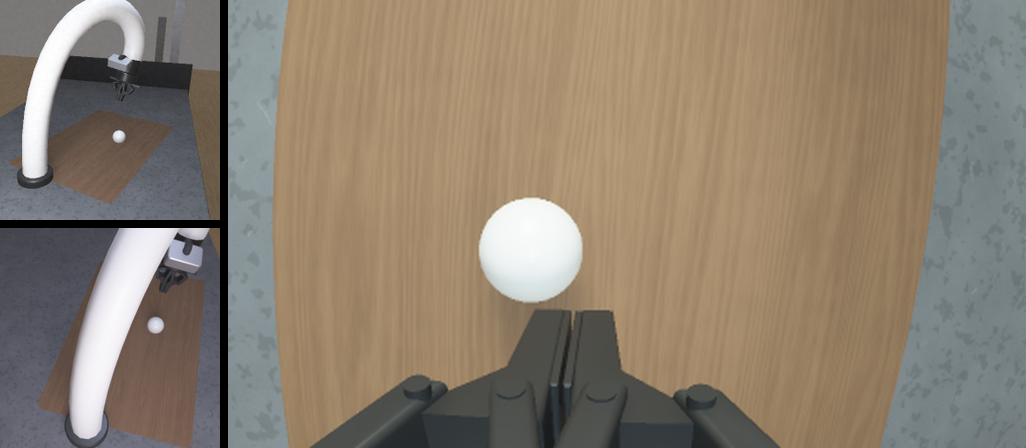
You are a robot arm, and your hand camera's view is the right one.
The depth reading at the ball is 21.9 cm.
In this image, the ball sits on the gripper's left.
